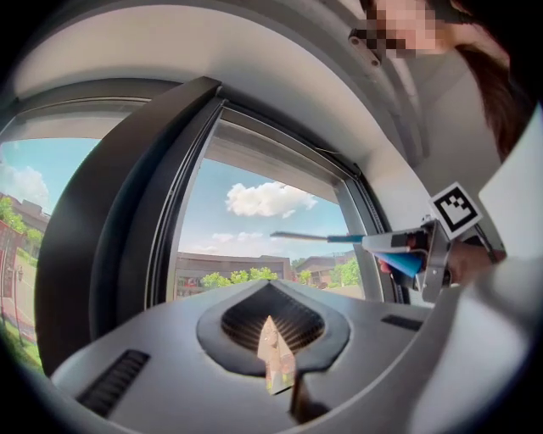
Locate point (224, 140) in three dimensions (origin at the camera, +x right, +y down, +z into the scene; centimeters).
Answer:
(-15.9, -29.3, 43.7)

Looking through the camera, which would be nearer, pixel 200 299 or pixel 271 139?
pixel 200 299

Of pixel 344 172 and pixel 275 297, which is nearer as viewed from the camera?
pixel 275 297

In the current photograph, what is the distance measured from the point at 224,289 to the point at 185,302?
2.9cm

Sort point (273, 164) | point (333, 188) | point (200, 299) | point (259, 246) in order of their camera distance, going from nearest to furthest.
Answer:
point (200, 299) → point (259, 246) → point (273, 164) → point (333, 188)

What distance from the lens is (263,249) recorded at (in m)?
0.409

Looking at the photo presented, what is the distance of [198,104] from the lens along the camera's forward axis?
207mm

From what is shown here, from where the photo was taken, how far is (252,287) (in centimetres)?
8.8

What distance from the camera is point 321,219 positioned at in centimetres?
58.8

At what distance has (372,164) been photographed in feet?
1.995

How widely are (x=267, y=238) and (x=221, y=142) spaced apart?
398mm

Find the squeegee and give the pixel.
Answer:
[336,239]

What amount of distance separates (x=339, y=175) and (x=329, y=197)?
0.173 m

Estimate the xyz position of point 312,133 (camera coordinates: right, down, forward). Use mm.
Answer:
(197, -351, 467)

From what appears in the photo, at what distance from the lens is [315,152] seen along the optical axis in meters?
0.557

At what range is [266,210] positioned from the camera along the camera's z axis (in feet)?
1.531

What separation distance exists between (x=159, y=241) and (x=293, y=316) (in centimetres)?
15.0

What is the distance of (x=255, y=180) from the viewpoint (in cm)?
48.1
